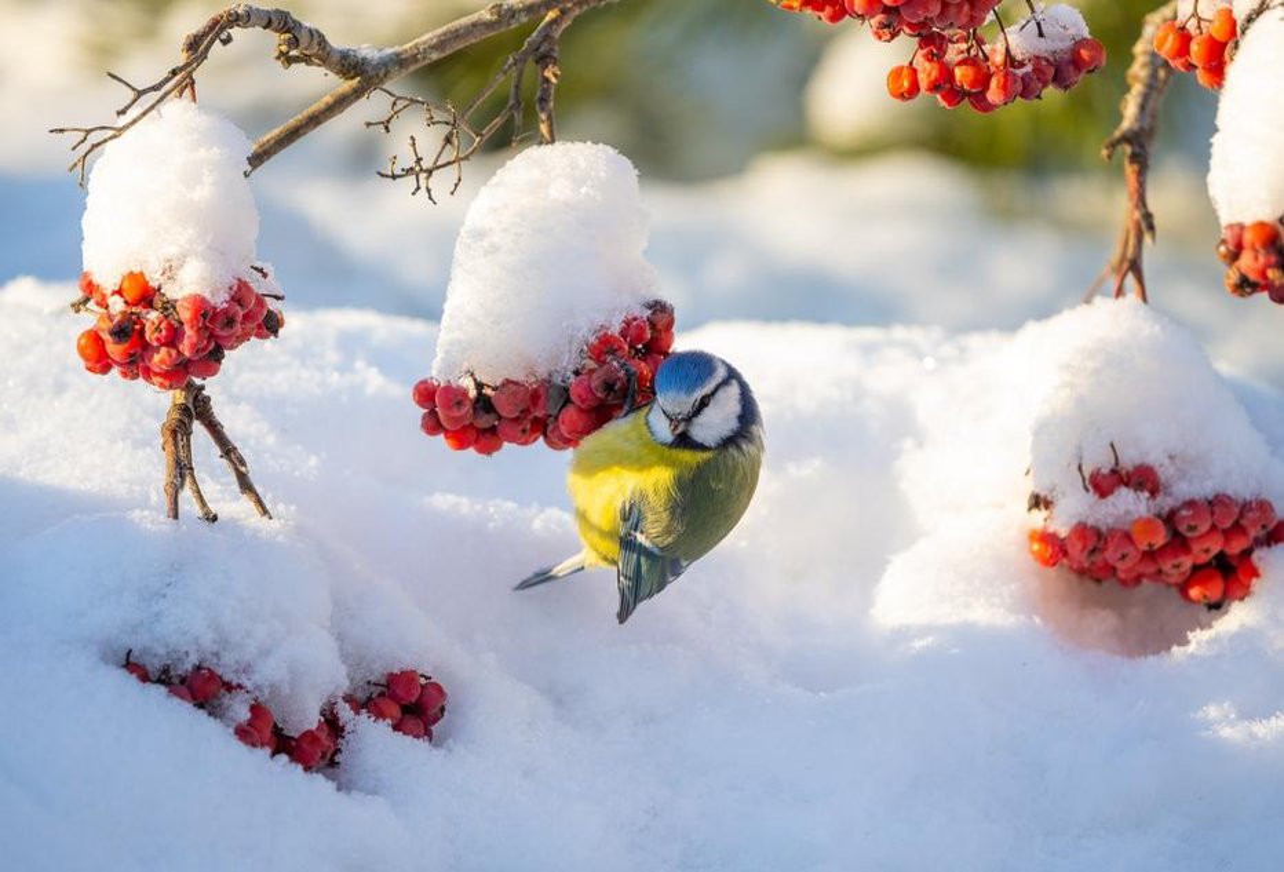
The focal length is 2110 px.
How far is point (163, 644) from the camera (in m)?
0.691
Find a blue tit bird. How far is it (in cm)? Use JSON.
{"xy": [666, 478], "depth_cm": 80.4}
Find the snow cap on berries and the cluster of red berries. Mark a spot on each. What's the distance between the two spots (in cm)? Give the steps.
Snow cap on berries: at (546, 263), depth ≈ 74.3 cm
Cluster of red berries: at (329, 725), depth ≈ 72.5 cm
Difference in the image plane ≈ 17.6 cm
Depth difference = 74.3 - 72.5 = 1.8 cm
Straight-line distance = sqrt(difference in the image plane^2 + depth difference^2) = sqrt(17.6^2 + 1.8^2) = 17.7 cm
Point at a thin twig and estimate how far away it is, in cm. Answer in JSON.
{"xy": [228, 449], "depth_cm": 72.4}
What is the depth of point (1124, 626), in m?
0.872
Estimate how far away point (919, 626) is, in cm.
84.4
